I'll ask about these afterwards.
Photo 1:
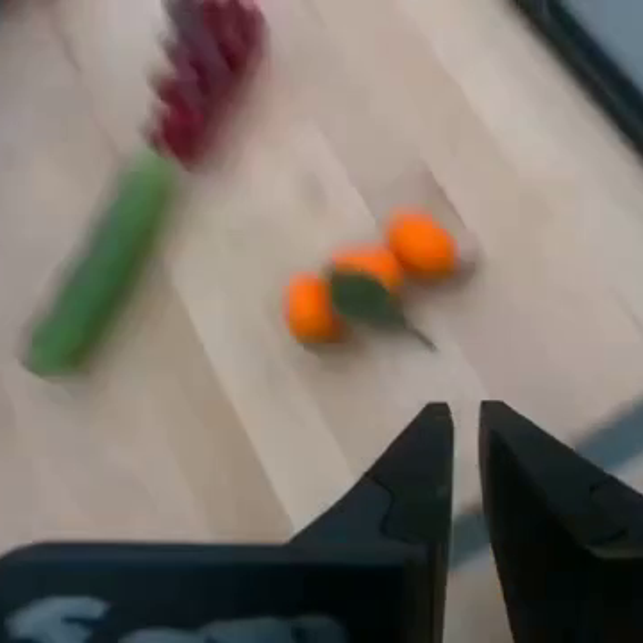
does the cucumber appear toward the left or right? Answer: left
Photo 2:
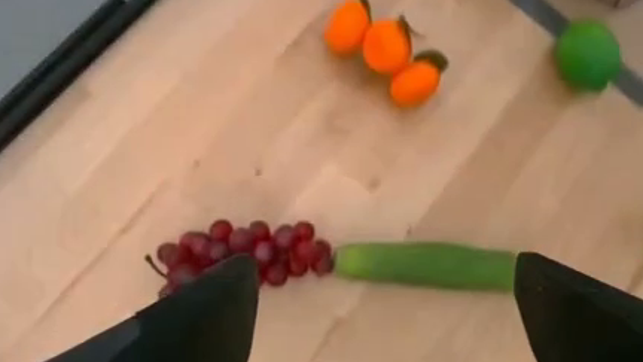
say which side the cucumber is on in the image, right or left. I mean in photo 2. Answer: right
